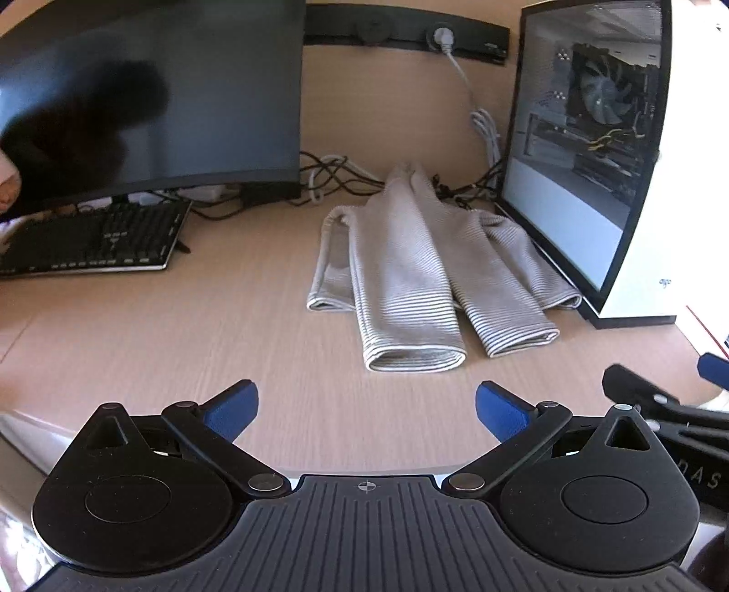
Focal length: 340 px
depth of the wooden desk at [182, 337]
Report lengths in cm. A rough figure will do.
33cm.

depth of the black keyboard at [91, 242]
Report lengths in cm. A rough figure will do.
40cm.

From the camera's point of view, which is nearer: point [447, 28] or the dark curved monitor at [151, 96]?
The dark curved monitor at [151, 96].

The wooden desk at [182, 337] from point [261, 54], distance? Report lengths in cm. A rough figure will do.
34cm.

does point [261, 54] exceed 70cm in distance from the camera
Nope.

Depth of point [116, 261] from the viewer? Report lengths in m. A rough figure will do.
0.38m.

